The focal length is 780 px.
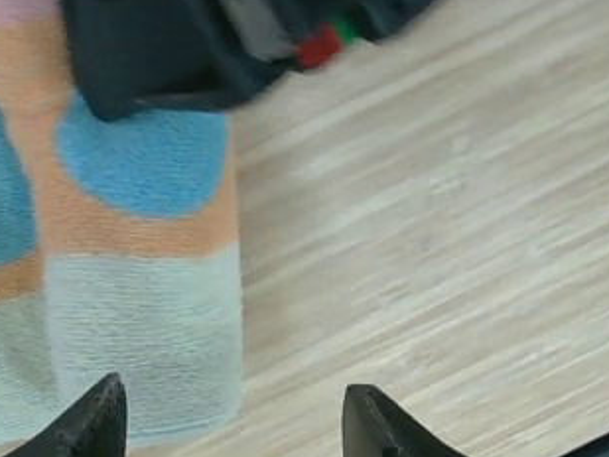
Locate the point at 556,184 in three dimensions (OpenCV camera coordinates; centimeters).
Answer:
(7.5, -1.3, 23.7)

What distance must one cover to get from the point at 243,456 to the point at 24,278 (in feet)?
0.277

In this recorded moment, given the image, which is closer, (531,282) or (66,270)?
(66,270)

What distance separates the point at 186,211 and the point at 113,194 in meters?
0.018

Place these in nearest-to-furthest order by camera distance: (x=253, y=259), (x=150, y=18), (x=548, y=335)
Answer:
(x=150, y=18), (x=253, y=259), (x=548, y=335)

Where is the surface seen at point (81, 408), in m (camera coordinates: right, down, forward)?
(-0.037, 0.030, 0.124)

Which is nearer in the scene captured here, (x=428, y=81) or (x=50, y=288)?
(x=50, y=288)

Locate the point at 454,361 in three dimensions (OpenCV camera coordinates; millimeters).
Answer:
(46, 41, 239)

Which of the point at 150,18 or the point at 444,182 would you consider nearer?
the point at 150,18

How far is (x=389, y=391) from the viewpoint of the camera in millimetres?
237

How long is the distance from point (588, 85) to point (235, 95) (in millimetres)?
154

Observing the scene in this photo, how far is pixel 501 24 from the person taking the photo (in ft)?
0.744

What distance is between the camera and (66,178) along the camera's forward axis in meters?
0.187

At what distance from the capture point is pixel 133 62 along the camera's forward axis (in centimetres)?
15.3

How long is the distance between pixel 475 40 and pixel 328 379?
10.6cm

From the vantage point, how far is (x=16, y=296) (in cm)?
20.7

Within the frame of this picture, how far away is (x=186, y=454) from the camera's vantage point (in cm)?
22.9

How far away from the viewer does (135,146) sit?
0.187 metres

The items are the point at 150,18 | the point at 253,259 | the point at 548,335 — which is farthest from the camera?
the point at 548,335

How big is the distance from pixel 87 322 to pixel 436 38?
0.404 ft

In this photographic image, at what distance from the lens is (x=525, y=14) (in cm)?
22.8

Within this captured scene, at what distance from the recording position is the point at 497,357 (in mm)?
242

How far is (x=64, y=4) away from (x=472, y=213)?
13.0 centimetres
